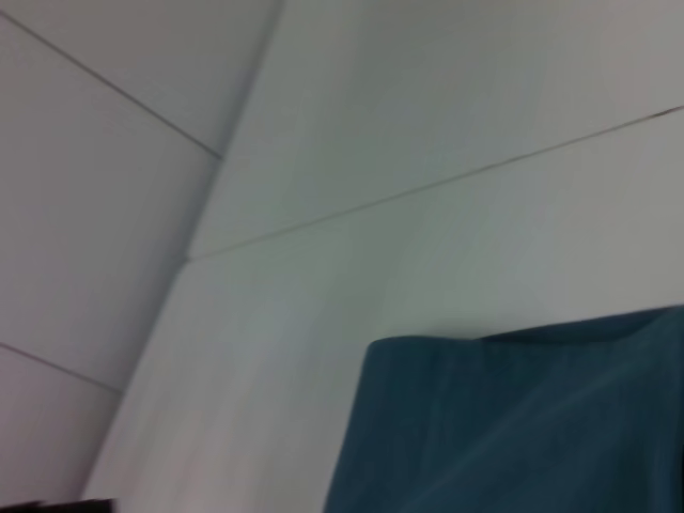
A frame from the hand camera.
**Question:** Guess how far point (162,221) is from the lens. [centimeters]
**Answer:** The depth is 101.2 cm.

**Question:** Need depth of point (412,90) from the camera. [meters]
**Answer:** Maybe 0.648 m.

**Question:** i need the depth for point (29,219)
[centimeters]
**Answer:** 89.6 cm or so.

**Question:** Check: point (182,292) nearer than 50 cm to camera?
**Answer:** no

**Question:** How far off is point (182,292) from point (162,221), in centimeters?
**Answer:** roughly 16.7 cm

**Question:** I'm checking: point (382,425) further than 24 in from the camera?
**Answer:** no

